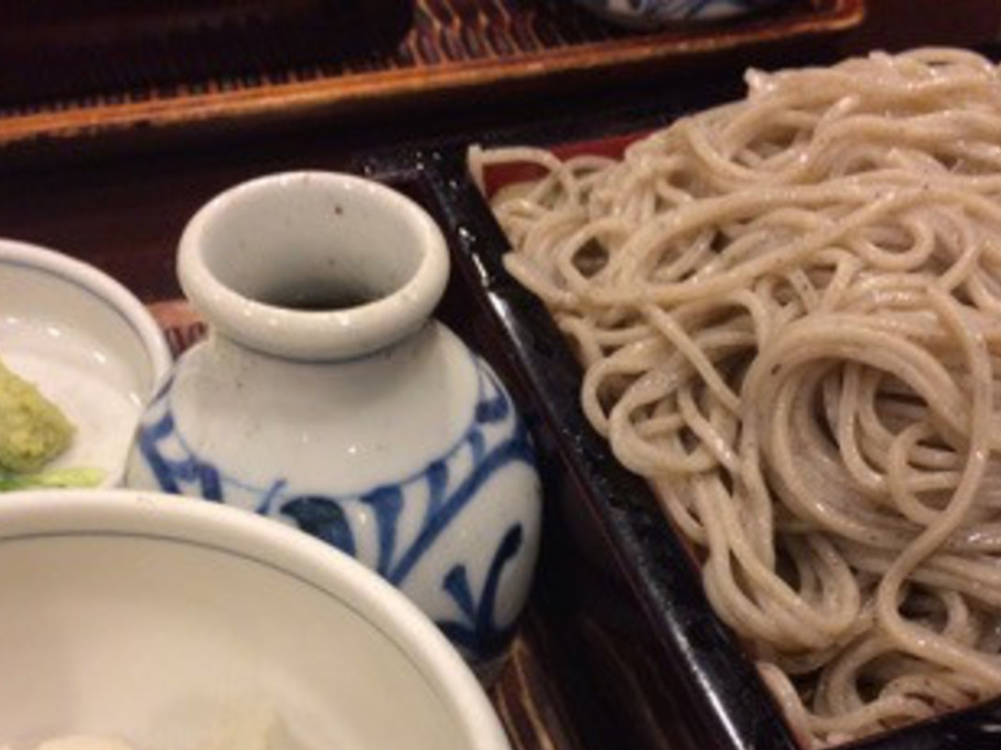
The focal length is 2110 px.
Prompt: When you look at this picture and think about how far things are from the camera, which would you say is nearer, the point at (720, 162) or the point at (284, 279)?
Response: the point at (284, 279)

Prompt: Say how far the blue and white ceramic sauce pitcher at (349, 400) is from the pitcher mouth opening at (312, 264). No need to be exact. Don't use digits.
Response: three centimetres

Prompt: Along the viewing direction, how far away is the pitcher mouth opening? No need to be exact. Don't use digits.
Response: thirty-seven centimetres

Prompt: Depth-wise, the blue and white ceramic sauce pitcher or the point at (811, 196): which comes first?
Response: the blue and white ceramic sauce pitcher

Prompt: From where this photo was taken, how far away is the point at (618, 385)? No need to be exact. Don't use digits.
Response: forty-two centimetres

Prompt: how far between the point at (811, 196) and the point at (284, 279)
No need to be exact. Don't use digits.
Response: twelve centimetres

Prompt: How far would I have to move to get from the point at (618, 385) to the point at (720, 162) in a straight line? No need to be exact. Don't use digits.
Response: six centimetres

